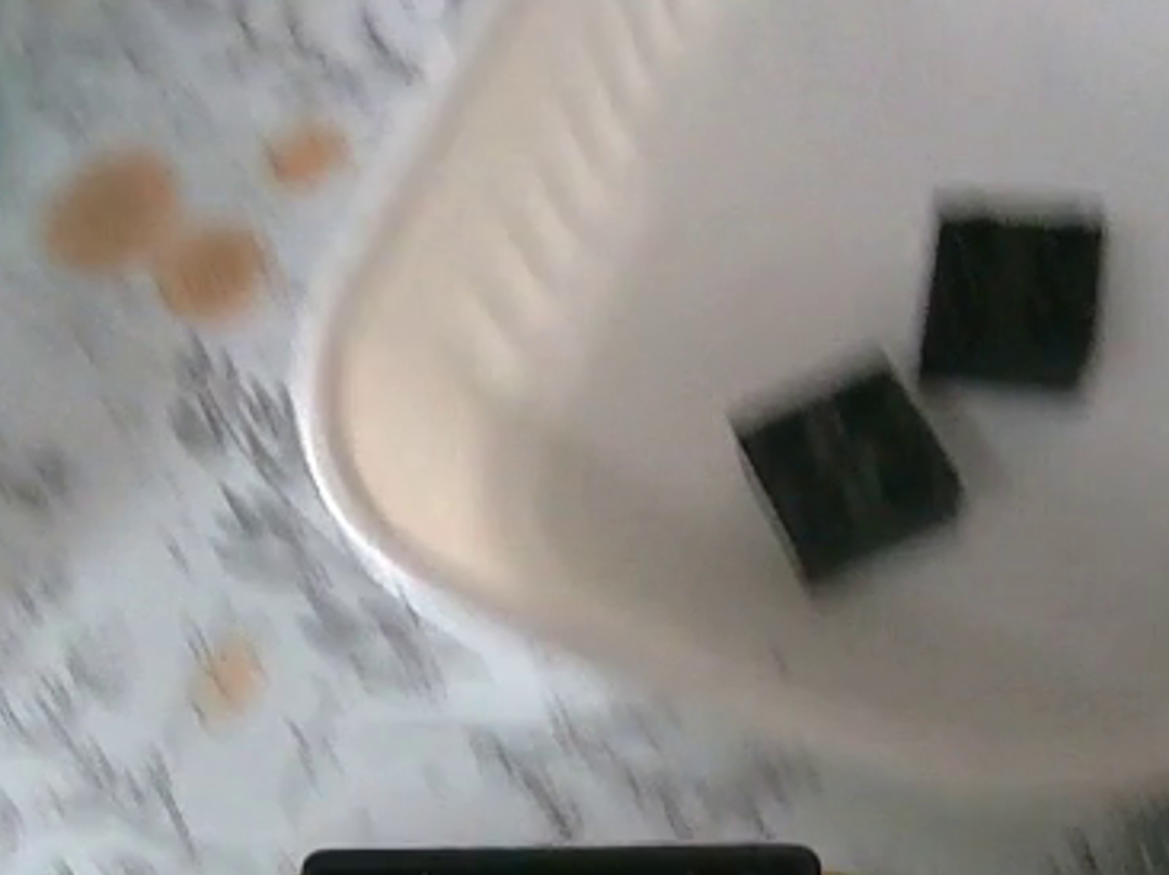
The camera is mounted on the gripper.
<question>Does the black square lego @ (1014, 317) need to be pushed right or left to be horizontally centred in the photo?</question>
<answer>Left.</answer>
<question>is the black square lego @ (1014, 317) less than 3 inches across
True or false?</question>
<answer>True.</answer>
